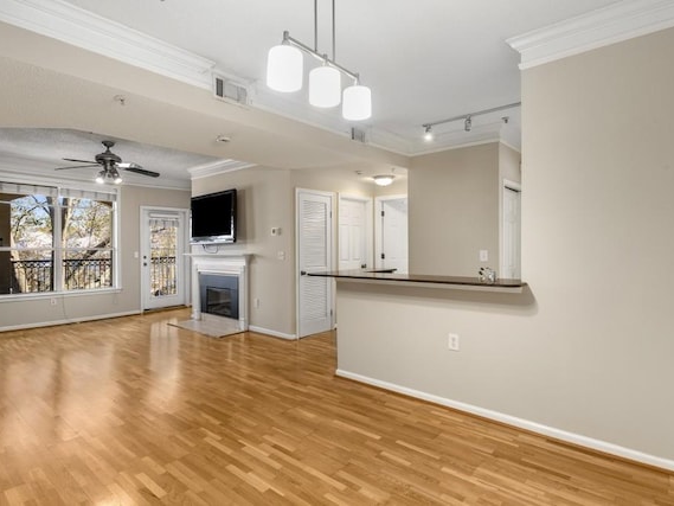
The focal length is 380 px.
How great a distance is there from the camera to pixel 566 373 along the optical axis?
255 cm

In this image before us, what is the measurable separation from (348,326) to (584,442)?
1.95 m

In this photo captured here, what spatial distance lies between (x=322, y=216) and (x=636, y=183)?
3934 millimetres

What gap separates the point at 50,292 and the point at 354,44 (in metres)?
6.35

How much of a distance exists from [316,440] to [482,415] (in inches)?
49.5

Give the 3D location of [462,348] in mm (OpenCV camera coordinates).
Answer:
(963, 739, 2972)

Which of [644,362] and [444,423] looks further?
[444,423]

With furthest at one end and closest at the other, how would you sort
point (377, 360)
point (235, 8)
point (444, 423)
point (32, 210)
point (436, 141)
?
point (32, 210)
point (436, 141)
point (377, 360)
point (444, 423)
point (235, 8)

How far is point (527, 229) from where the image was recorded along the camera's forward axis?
8.85ft

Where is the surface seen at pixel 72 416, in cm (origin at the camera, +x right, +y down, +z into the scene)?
(-204, 126, 283)

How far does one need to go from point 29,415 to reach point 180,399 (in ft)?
3.66

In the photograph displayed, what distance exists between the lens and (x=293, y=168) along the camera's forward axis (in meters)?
5.12

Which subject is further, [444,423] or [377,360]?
[377,360]

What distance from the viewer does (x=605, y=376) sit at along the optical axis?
2.44 meters

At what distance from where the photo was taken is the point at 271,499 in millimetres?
1930

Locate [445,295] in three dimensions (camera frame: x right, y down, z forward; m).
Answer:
(0.86, 0.34, 3.05)

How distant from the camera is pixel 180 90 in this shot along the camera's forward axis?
8.80 feet

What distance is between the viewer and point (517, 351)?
108 inches

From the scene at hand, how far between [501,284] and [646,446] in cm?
121

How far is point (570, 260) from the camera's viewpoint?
2.55m

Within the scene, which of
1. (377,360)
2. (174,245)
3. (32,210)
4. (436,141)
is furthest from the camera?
(174,245)

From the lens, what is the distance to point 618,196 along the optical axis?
2393mm

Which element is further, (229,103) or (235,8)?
(229,103)
